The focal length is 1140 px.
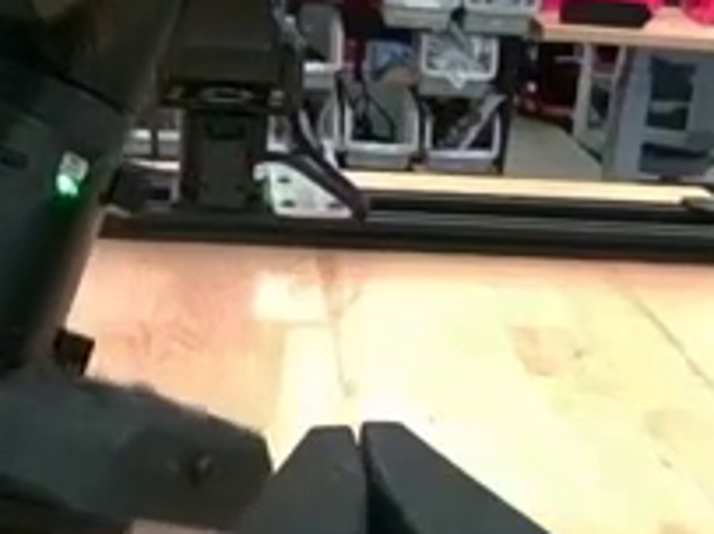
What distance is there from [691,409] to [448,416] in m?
0.117

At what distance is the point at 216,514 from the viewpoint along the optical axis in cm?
20.9

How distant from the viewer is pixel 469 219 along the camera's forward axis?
74.5cm

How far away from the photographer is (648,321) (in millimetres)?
639

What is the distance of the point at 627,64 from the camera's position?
2559 millimetres

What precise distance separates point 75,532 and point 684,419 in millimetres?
363

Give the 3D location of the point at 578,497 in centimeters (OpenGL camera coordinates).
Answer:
(8.6, -9.1, -45.8)

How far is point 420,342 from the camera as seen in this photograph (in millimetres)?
585

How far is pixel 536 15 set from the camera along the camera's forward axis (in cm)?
217.7

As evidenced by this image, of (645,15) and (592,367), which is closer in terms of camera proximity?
(592,367)

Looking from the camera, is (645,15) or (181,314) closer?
(181,314)

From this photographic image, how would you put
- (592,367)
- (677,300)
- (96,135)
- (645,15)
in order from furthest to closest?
(645,15), (677,300), (592,367), (96,135)

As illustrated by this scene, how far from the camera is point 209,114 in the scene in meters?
0.691

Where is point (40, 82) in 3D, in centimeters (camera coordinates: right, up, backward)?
(-6.9, 4.0, -24.1)

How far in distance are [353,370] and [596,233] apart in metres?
0.249

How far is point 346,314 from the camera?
61.2cm

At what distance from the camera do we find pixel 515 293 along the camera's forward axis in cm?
66.2

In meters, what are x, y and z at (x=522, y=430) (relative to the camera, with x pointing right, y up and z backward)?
(0.071, -0.072, -0.508)

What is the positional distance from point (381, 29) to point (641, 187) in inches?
56.03

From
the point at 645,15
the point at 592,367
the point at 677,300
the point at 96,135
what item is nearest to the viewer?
the point at 96,135

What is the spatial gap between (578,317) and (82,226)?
0.425 meters

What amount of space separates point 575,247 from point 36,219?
53.1 cm
